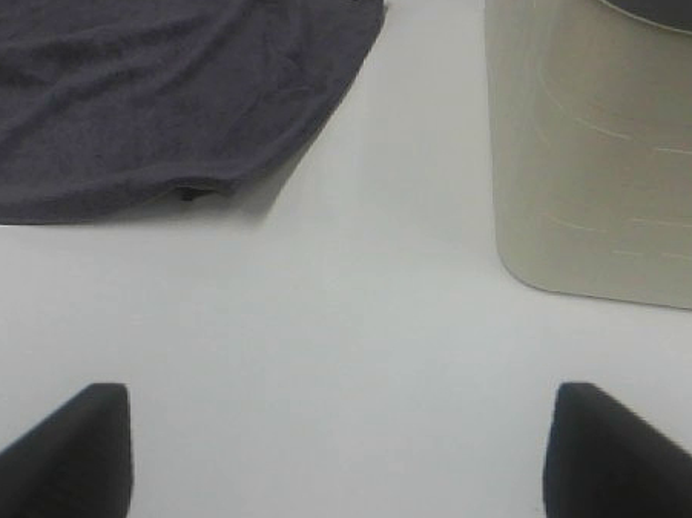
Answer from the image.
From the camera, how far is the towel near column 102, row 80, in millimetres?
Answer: about 539 millimeters
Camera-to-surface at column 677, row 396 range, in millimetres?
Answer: about 420 millimeters
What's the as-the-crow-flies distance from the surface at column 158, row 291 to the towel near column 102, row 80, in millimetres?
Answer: about 192 millimeters
